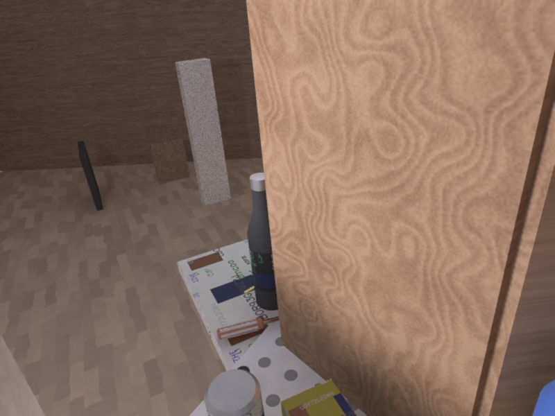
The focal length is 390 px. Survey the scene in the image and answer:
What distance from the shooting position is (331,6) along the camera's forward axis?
0.303 meters

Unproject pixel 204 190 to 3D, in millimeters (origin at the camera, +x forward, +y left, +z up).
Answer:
(2903, 545, 132)

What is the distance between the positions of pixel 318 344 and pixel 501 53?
1.275 ft

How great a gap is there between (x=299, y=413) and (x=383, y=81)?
336mm

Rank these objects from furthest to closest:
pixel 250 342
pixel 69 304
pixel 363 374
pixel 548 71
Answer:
pixel 69 304 > pixel 250 342 > pixel 363 374 > pixel 548 71

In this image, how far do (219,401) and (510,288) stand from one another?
0.855ft

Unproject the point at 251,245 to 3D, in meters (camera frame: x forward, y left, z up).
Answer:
(0.607, 0.040, -0.059)

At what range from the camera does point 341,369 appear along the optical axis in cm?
47.9

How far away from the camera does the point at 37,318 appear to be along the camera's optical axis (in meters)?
1.966

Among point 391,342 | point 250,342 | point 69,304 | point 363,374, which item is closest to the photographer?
point 391,342

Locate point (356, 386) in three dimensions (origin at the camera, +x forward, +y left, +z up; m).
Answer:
(0.467, -0.094, -0.214)

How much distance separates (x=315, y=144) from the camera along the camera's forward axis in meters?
0.372

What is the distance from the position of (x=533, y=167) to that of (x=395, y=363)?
243 millimetres

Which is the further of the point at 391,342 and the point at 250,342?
the point at 250,342

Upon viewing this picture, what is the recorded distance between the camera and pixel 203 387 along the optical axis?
152.2cm

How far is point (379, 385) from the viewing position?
43.1 cm

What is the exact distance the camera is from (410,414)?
407 mm

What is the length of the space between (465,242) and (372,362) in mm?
203

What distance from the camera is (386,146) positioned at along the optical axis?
0.310 meters

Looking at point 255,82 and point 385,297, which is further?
point 255,82

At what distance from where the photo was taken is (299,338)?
0.534 meters

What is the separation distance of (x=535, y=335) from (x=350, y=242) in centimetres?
16.4
